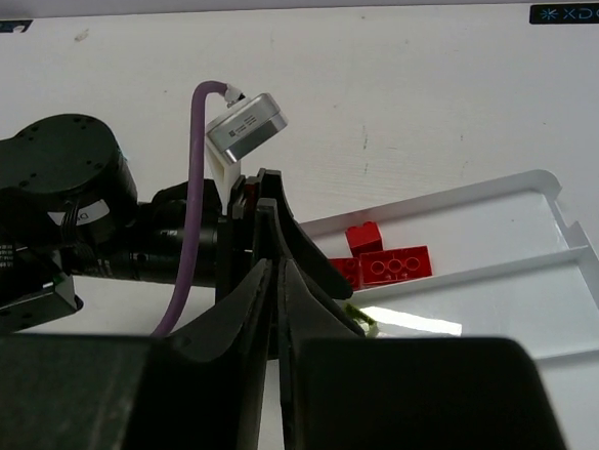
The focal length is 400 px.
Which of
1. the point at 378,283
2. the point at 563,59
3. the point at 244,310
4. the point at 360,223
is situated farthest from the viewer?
the point at 563,59

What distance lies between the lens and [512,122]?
436 mm

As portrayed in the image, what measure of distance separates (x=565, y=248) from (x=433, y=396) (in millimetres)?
408

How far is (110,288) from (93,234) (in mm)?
279

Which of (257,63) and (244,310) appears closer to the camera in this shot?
(244,310)

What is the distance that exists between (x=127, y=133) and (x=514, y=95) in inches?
19.91

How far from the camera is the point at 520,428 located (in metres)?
0.030

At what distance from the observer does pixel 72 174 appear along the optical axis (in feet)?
0.644

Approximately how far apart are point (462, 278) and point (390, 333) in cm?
8.4

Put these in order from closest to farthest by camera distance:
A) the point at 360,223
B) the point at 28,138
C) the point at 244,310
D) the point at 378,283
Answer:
the point at 244,310 < the point at 28,138 < the point at 378,283 < the point at 360,223

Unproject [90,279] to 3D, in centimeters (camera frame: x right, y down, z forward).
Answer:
(-25.5, 6.6, 48.3)

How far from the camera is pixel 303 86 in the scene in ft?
1.741

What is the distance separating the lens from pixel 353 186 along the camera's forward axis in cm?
45.1

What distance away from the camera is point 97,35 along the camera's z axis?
27.46 inches

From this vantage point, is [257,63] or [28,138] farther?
[257,63]

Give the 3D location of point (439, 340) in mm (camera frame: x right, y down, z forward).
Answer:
(12, 10, 34)

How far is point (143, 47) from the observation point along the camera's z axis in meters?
0.650

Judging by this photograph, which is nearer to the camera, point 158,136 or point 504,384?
point 504,384

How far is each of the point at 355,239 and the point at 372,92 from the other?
0.700ft

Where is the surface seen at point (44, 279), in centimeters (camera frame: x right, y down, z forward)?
(-15.7, 3.3, 24.2)

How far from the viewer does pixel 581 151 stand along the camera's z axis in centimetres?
40.4

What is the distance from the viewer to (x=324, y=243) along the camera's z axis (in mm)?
426

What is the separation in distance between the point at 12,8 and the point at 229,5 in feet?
1.593
